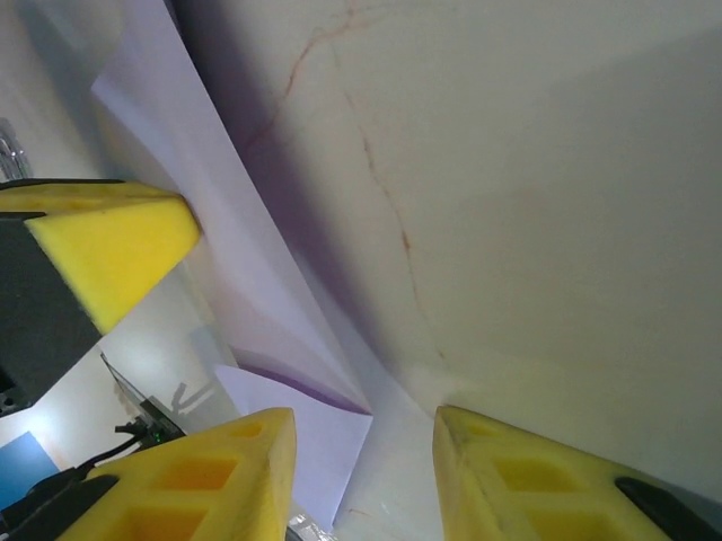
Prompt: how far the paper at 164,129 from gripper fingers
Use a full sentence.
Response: From the fingertips, the distance to the paper at 164,129 comes to 3.8 inches.

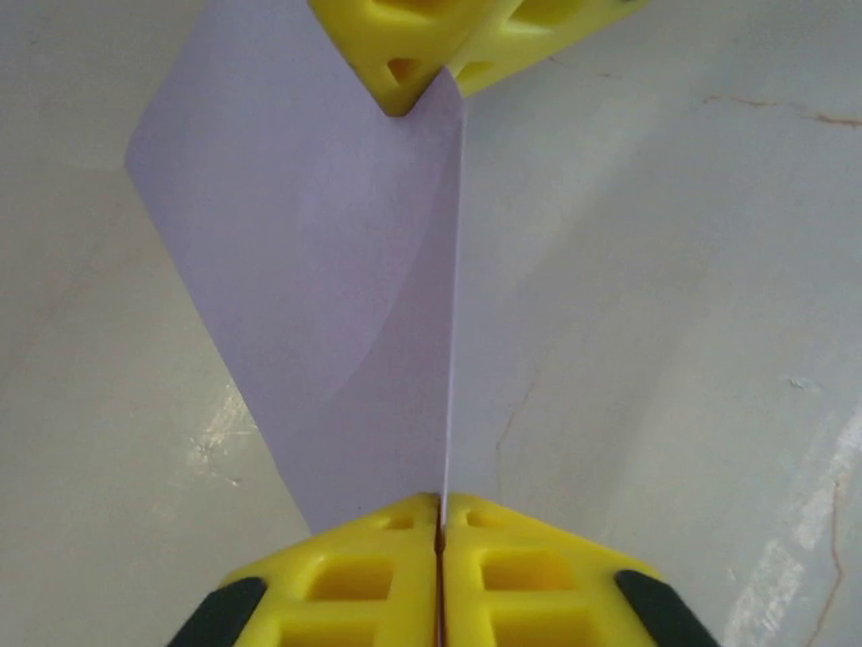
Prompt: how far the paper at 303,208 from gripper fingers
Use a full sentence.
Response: From the fingertips, the distance to the paper at 303,208 comes to 3.3 inches.

